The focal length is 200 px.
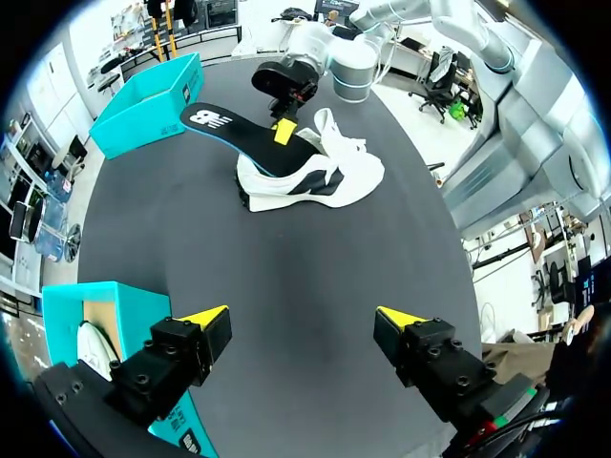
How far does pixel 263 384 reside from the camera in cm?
25.3

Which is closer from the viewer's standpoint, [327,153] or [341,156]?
[327,153]

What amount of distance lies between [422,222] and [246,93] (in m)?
0.63

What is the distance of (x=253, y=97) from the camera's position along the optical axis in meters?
0.51

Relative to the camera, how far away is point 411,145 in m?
0.51

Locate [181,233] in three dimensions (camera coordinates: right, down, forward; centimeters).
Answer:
(-22.8, -0.1, 32.8)

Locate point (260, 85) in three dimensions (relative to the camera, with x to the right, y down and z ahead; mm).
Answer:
(-78, -266, 283)

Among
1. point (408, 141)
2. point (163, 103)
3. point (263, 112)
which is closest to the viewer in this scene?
point (163, 103)

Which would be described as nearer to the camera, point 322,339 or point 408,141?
point 322,339

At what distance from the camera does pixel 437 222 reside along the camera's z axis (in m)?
0.41

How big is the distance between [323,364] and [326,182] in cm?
30.5

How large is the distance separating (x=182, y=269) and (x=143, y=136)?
1.330 feet

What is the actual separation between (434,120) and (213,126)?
304.6 cm

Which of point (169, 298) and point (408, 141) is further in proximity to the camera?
point (408, 141)

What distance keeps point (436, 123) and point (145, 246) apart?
317.5cm

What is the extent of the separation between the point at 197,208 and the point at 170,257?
0.11 meters

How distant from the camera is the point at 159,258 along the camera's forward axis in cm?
30.5

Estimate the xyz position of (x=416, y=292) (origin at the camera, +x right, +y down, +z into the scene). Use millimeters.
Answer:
(222, 116, 342)

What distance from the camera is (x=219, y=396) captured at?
231 mm

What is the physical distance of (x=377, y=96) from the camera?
604 millimetres

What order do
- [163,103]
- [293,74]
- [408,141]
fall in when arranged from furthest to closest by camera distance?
[408,141]
[163,103]
[293,74]

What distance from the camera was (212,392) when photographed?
0.23 meters

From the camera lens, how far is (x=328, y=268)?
34.1cm
